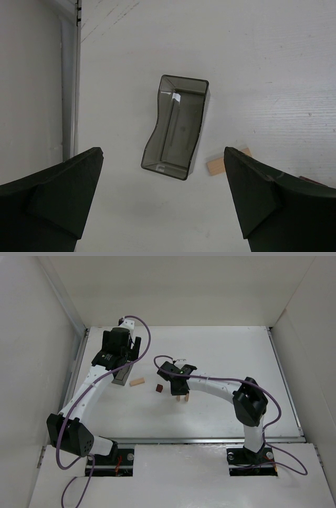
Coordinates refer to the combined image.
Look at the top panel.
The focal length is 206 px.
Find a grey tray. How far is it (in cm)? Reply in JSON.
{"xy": [183, 79], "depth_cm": 33.7}
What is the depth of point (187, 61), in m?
0.399
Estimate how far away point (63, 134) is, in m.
0.543
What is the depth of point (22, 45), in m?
0.450
